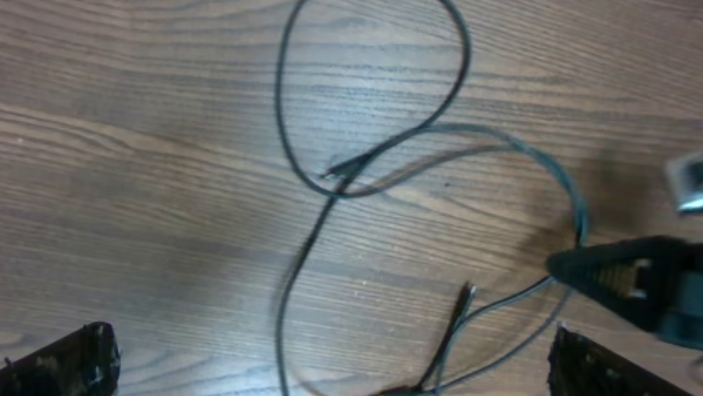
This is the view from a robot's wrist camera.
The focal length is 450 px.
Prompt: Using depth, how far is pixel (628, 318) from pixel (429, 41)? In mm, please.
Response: 247

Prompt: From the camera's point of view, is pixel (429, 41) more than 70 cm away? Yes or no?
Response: No

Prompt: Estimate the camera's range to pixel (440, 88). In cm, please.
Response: 36.3

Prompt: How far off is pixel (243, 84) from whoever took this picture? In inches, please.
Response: 13.0

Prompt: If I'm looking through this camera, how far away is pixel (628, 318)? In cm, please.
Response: 30.5

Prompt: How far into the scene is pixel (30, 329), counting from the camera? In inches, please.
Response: 12.7

